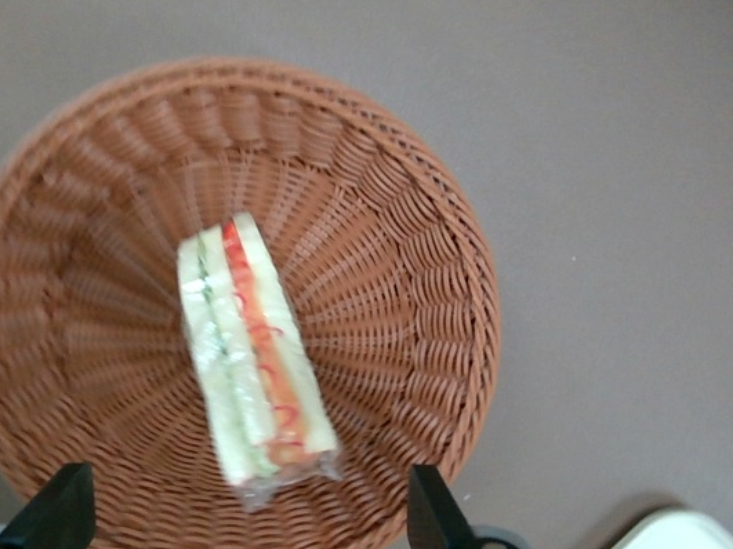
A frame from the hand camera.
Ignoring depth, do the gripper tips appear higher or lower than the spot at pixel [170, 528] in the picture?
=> higher
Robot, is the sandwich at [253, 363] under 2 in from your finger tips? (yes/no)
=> no
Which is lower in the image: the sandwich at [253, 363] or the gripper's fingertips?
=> the gripper's fingertips
